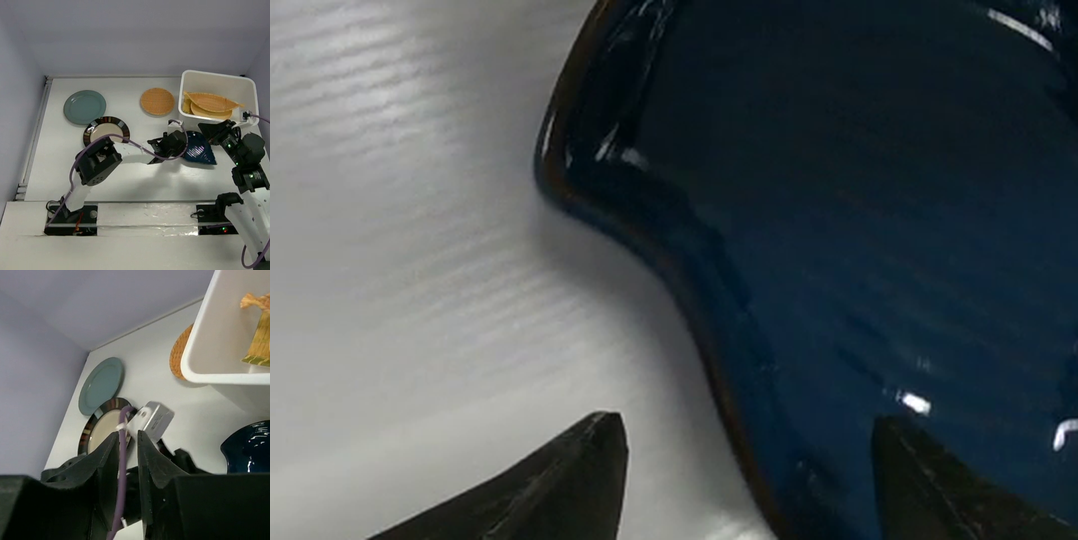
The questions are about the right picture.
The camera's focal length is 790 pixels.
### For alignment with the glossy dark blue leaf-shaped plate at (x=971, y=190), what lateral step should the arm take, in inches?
2.1in right.

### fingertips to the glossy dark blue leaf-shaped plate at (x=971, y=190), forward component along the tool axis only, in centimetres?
About 6.2cm.

